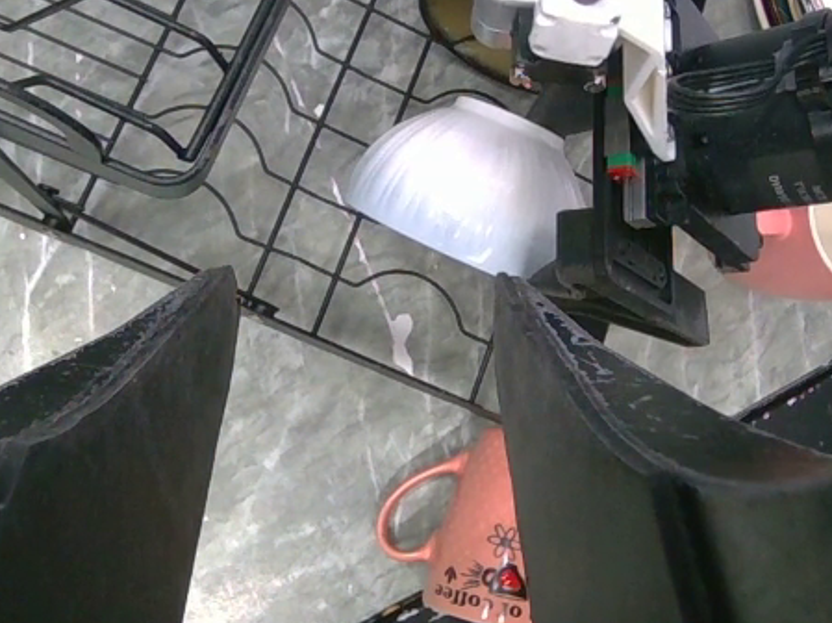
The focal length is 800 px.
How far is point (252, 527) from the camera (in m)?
0.398
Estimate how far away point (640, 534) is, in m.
0.061
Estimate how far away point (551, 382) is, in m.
0.094
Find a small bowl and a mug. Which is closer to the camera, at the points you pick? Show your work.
Small bowl: pixel (466, 182), depth ≈ 32.6 cm
Mug: pixel (477, 584), depth ≈ 36.0 cm
Depths: 32.6 < 36.0
Closer to the camera: small bowl
